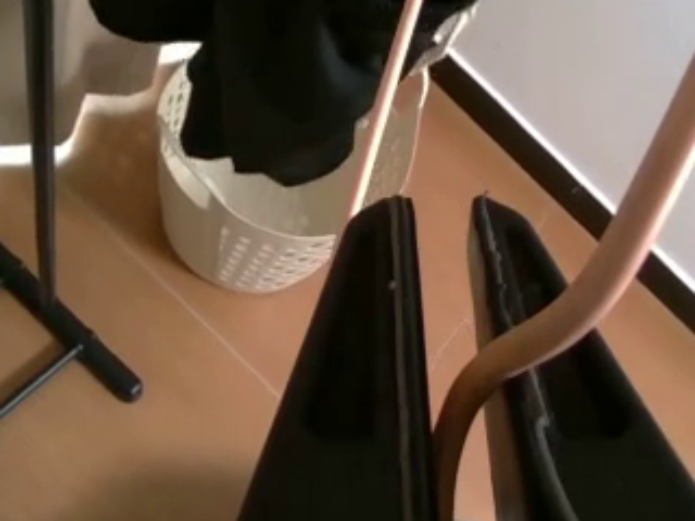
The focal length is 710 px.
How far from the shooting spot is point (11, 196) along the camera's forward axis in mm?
1228

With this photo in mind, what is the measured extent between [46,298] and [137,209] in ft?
0.888

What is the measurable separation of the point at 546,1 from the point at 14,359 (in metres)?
1.142

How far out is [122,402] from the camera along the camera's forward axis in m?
1.139

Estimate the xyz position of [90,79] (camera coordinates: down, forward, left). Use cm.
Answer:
(-31.2, 123.3, 44.2)

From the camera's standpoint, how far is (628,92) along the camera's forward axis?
134.4 cm

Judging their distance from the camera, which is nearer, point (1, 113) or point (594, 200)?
point (1, 113)

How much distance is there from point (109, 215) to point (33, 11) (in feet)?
2.490

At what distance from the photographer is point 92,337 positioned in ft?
3.731

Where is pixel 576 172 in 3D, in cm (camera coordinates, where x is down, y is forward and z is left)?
(-19.5, 154.0, -50.5)

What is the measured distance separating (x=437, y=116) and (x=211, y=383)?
828 mm

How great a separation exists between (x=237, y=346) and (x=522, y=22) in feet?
2.819

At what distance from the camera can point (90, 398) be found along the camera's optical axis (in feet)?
3.693

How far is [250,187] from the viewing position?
1.373 m

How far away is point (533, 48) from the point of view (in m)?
1.445

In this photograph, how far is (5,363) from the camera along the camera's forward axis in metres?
1.090

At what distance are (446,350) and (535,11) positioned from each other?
2.294ft

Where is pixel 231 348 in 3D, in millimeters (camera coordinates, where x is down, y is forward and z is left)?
(152, 1236, 201)

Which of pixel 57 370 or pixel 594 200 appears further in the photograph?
pixel 594 200

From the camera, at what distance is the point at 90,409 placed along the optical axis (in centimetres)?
111.9
